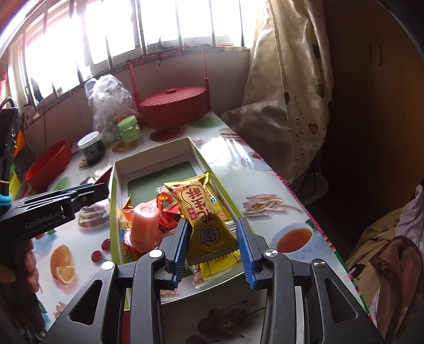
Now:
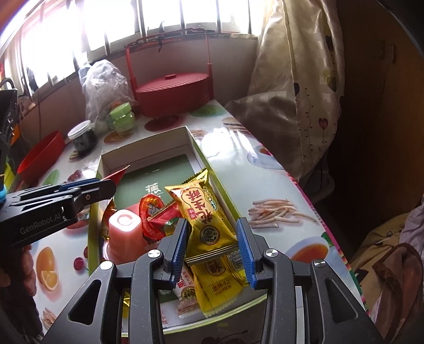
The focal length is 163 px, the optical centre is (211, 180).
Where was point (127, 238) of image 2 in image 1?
[149, 223]
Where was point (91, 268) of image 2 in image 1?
[113, 253]
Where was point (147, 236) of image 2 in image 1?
[162, 226]
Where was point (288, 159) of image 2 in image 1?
[282, 164]
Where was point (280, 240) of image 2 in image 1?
[269, 226]
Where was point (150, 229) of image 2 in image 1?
[164, 218]
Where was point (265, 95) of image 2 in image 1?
[258, 105]
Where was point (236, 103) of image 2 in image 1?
[232, 113]
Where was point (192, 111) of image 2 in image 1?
[192, 122]
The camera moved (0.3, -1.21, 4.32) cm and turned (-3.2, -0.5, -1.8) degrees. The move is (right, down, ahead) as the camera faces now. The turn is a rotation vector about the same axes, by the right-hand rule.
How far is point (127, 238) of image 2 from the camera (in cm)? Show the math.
Same point in image 1: (149, 223)
Lens distortion: too large to triangulate
Depth by eye: about 10.6 cm
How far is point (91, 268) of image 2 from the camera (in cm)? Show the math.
Same point in image 1: (113, 253)
Lens distortion: too large to triangulate
Depth by eye: about 10.3 cm
